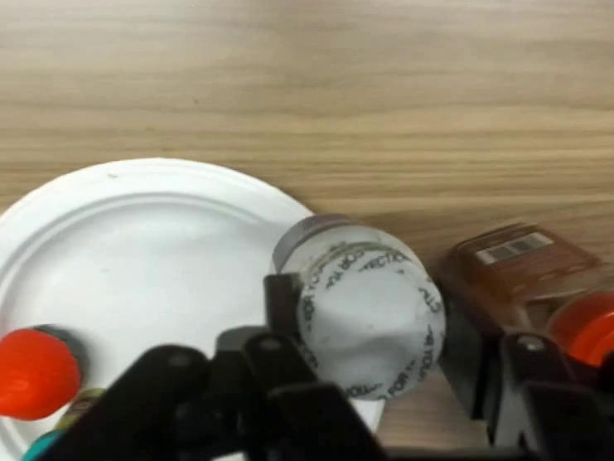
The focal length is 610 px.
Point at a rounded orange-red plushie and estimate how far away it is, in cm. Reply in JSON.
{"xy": [32, 377], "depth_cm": 28.1}
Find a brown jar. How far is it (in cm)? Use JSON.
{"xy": [540, 283], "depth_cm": 23.4}
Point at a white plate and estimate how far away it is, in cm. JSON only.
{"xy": [124, 257], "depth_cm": 30.4}
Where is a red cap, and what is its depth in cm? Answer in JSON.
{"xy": [606, 321], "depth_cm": 20.1}
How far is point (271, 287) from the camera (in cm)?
15.6
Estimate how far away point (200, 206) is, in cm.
28.4
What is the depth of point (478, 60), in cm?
28.2
